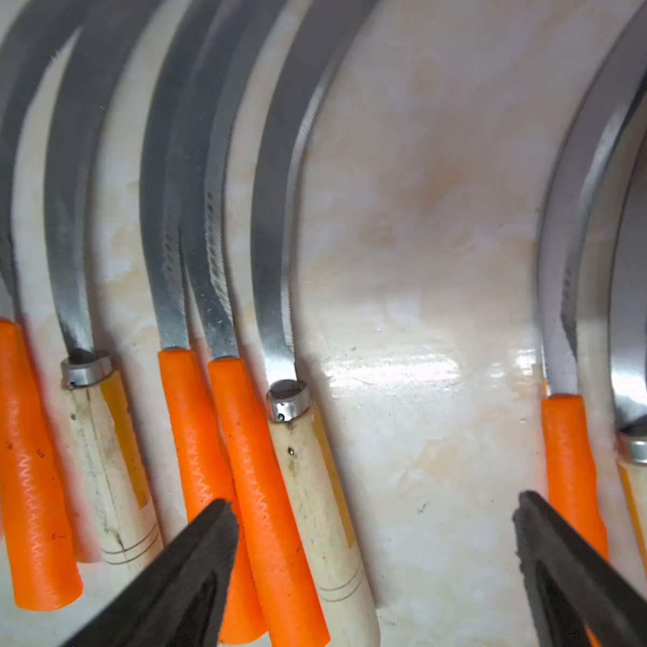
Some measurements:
The gripper backs away from the wooden handle seen at 314,492 by moving to the right.
Going from the wooden handle seen at 314,492 to the orange handle seen at 258,476 in camera left/right, up/down and forward/back terms: 26 mm to the left, 2 mm up and 11 mm forward.
